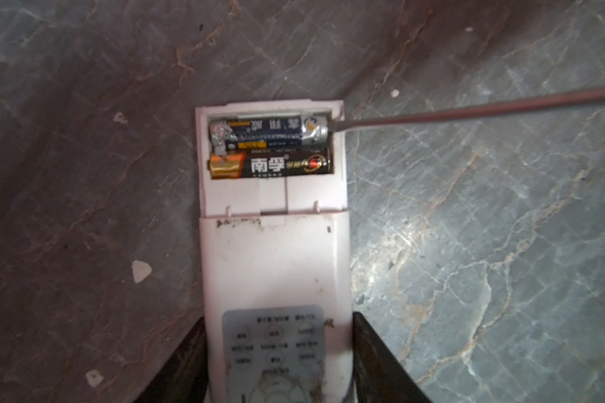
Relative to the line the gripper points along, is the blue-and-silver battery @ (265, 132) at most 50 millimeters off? No.
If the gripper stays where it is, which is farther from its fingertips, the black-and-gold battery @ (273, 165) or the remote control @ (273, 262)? black-and-gold battery
